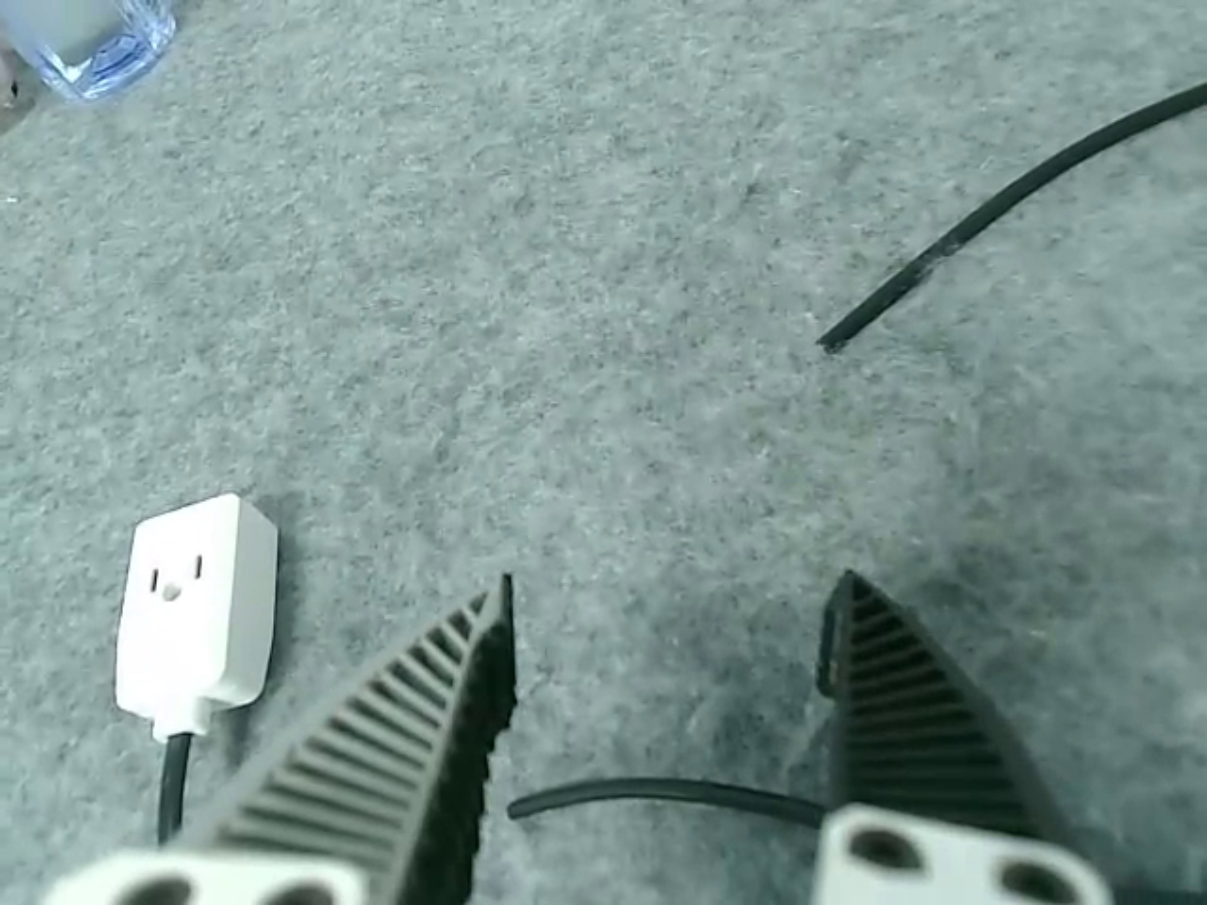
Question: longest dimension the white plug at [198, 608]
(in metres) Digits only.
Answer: 0.049

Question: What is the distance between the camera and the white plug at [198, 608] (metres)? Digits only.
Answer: 0.175

